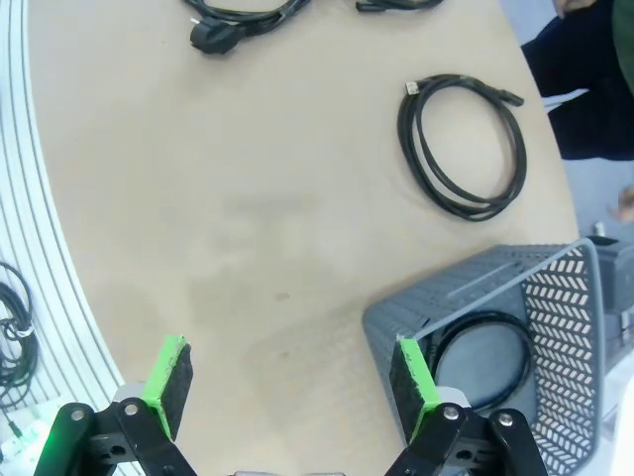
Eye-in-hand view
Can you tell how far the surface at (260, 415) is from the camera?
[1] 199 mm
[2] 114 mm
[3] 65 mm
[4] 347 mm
4

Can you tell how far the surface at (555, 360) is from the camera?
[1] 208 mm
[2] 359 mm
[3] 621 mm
2

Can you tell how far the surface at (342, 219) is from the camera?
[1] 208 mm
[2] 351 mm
2

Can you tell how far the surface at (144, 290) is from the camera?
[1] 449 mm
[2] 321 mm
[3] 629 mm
2

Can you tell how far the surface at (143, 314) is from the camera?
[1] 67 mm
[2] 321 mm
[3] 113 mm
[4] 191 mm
2

